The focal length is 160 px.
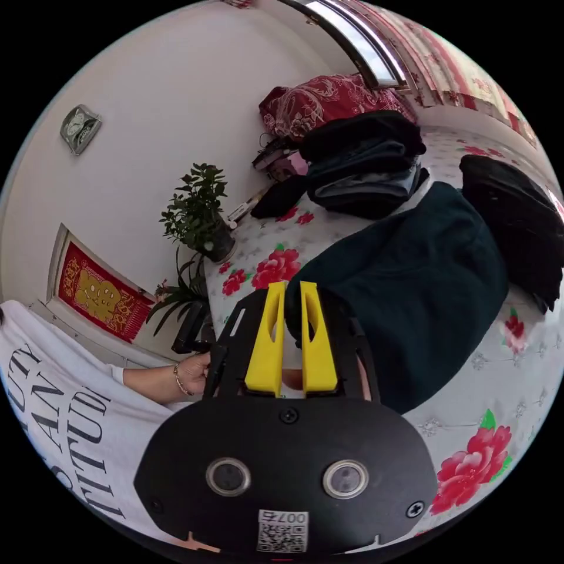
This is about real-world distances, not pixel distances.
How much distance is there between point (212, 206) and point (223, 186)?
0.12 meters

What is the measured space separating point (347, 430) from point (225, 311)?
69.7 centimetres

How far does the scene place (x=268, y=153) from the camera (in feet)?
3.05

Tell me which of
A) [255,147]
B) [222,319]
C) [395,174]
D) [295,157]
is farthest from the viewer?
[255,147]

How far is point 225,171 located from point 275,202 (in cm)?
56.9

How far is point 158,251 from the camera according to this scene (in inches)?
42.48

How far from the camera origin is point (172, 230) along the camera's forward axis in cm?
82.6

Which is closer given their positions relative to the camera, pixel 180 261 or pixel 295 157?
pixel 295 157

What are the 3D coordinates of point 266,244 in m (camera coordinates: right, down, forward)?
(-0.081, -0.218, 0.813)

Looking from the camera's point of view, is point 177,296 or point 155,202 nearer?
point 155,202

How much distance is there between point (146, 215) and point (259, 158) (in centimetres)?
93.1

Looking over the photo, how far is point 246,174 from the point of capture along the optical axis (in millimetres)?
1139

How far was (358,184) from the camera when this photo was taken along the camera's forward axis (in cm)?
43.5

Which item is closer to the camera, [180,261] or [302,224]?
[302,224]

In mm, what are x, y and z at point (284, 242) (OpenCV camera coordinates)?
(9, -200, 727)

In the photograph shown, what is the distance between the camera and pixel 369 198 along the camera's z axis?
45.6 centimetres

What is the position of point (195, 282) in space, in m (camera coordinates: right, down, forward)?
(-0.641, -0.034, 1.117)

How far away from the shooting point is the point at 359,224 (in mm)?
550

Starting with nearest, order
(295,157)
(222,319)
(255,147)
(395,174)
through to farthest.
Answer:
(395,174) < (222,319) < (295,157) < (255,147)

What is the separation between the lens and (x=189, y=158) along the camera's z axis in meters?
0.85

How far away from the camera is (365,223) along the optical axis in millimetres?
535

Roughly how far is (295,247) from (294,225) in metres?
0.17

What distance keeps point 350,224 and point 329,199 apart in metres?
0.12
